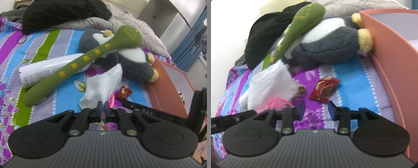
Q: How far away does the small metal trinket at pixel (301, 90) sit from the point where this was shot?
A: 23.1 cm
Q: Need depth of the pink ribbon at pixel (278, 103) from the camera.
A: 16.7 cm
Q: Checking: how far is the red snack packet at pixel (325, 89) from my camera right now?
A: 20.5 cm
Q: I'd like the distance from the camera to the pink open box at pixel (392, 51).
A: 10.2 cm
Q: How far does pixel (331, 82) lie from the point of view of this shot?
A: 21.3 cm
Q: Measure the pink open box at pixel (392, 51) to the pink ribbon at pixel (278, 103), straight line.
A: 21.0 cm
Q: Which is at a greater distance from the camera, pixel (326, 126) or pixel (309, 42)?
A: pixel (309, 42)
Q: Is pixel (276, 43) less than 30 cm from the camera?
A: nope
